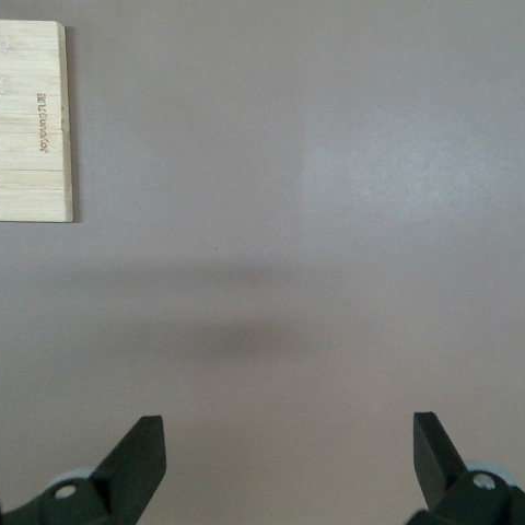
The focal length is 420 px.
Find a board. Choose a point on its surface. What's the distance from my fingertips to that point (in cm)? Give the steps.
Where the fingertips would meet: at (290, 418), depth ≈ 16.4 cm
Board: at (18, 131), depth ≈ 51.1 cm
Ahead = object depth - fingertip depth = 51.1 - 16.4 = 34.7 cm
Right of the fingertips ≈ -35.6 cm
Down from the fingertips ≈ -22.1 cm
Straight-line distance = sqrt(ahead^2 + right^2 + down^2) = sqrt(34.7^2 + (-35.6)^2 + (-22.1)^2) = 54.4 cm
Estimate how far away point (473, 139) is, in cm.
52.3
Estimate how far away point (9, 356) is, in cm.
56.3
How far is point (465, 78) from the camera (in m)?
0.515
